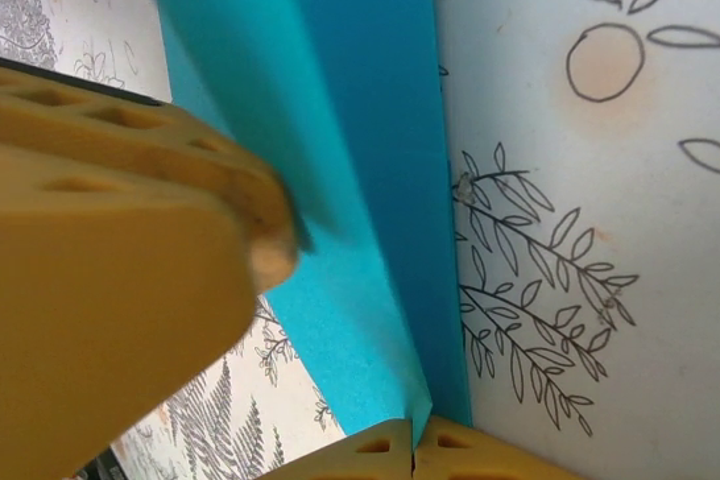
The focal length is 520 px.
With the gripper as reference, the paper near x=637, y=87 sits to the right.
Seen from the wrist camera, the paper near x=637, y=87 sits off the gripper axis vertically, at 6.4 centimeters up.
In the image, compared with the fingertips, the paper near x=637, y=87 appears higher.
